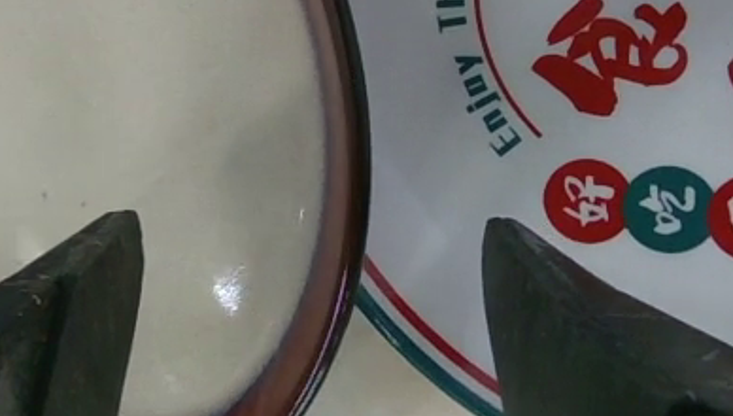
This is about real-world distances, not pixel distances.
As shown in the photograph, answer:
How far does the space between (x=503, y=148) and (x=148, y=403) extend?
115mm

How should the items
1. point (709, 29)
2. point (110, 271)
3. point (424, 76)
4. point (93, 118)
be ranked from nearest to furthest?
point (110, 271)
point (709, 29)
point (424, 76)
point (93, 118)

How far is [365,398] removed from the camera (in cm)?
22.0

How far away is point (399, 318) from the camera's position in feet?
0.607

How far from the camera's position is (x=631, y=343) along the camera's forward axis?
0.092 m

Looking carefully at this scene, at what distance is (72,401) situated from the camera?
107 millimetres

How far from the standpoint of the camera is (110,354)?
4.97 inches

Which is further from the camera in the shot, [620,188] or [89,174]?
[89,174]

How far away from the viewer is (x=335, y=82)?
14.6 centimetres

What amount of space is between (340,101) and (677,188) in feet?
0.249

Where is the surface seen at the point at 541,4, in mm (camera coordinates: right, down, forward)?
(37, -44, 175)

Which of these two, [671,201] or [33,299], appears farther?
[671,201]

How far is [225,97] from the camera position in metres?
0.202

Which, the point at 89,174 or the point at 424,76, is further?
the point at 89,174

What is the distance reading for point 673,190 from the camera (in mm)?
175

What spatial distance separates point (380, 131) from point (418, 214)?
0.072 feet

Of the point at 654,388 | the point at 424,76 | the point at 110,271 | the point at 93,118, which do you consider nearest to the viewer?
the point at 654,388

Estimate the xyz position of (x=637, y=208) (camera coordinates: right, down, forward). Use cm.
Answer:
(5.7, 0.0, 17.8)

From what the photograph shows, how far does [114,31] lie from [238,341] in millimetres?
90

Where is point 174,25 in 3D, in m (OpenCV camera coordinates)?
(-0.050, -0.047, 0.206)

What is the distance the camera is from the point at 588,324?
0.097 meters

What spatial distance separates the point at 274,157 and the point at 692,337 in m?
0.121

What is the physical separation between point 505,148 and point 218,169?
0.073 meters
